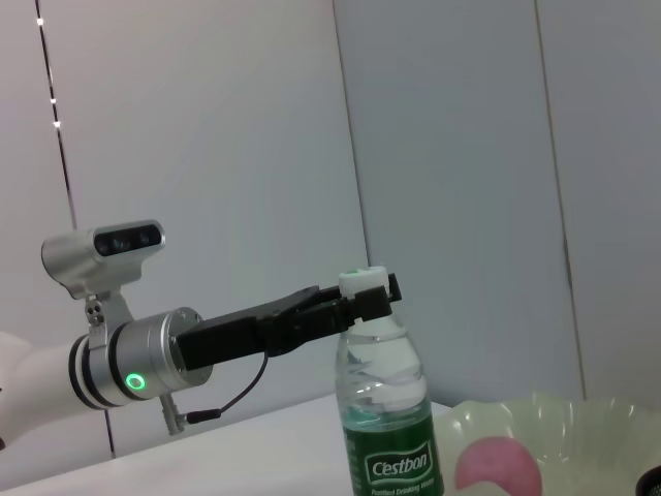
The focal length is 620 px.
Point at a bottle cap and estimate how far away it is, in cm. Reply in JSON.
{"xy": [354, 281], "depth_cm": 41.9}
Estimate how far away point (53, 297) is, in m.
0.767
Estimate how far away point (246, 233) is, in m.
0.871
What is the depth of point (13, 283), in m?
0.744
